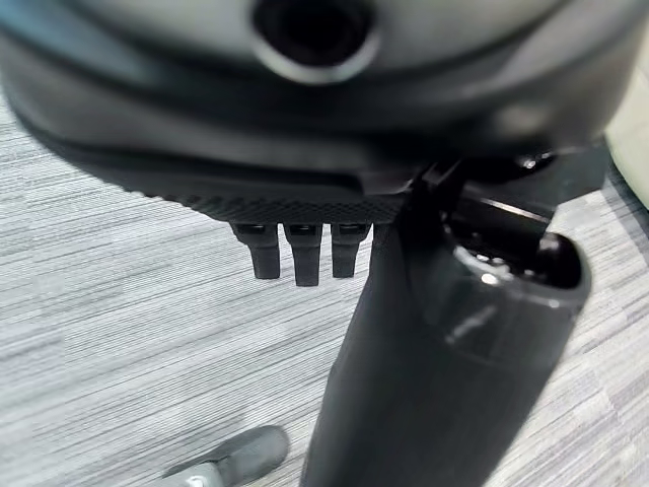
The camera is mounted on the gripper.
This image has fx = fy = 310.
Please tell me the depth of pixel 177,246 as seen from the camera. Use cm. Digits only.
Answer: 56.3
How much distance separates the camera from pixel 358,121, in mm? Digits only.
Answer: 51
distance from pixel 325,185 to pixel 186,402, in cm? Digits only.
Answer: 57.5
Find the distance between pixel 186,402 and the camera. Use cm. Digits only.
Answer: 51.0
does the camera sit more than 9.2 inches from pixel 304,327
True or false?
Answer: True.
